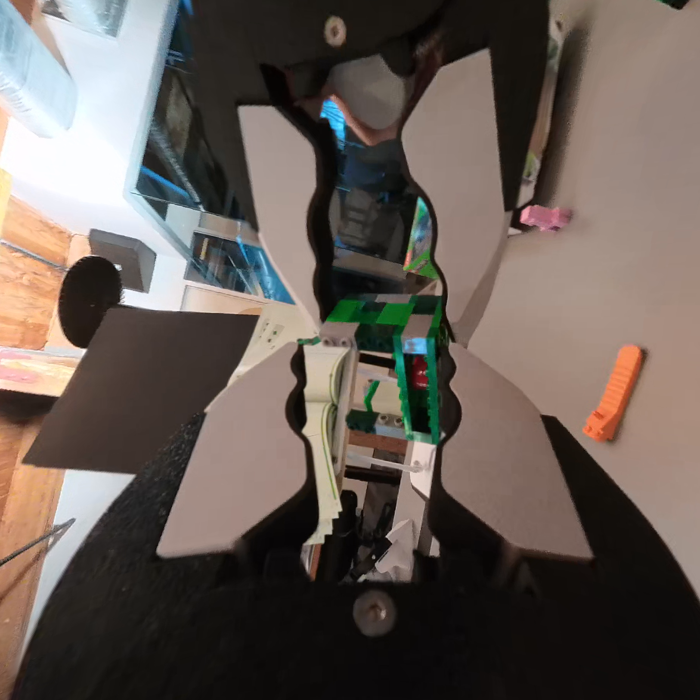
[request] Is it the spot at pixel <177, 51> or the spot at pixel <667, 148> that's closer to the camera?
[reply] That would be the spot at pixel <667, 148>.
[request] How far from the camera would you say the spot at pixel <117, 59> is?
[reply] Looks like 2.65 m.
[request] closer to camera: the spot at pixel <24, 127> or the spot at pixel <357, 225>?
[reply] The spot at pixel <24, 127>, I think.
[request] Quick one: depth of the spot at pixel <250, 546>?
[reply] It's 0.06 m away.
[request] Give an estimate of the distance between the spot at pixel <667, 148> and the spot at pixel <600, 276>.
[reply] 0.09 m or so.
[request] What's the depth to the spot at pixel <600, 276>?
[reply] 0.28 m or so.
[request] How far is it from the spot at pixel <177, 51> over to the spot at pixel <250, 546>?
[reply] It's about 5.19 m.
